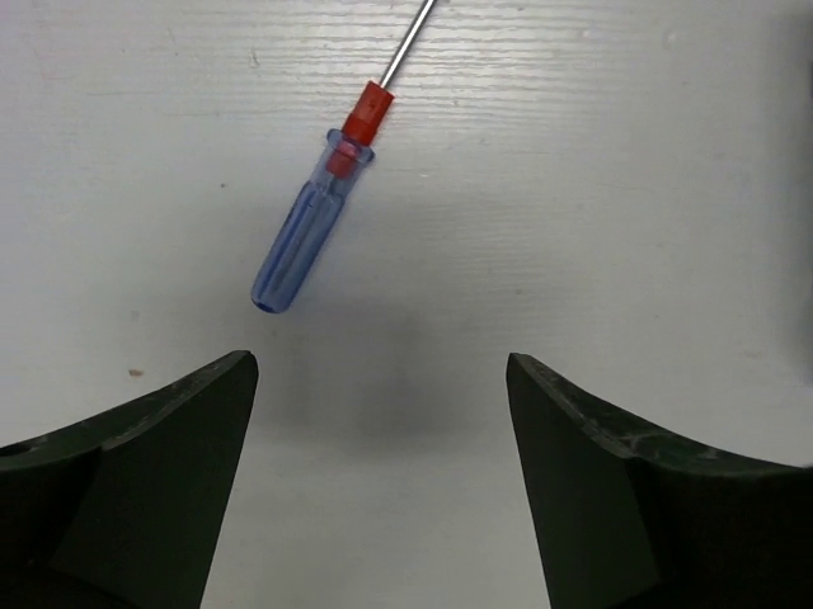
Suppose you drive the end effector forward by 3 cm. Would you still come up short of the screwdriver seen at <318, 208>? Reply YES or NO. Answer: YES.
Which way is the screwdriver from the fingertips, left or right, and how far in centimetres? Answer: Left 2.7 cm.
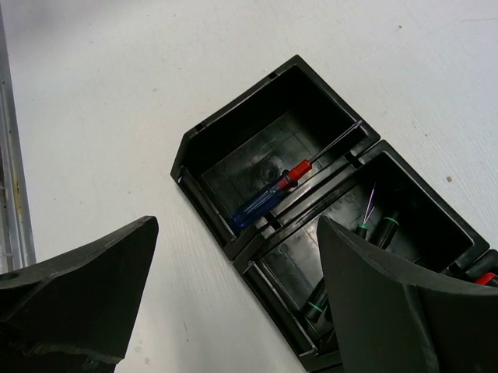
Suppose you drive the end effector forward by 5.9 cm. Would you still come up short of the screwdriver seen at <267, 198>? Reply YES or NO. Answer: YES.
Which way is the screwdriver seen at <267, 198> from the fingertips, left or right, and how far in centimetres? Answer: Right 2.4 cm.
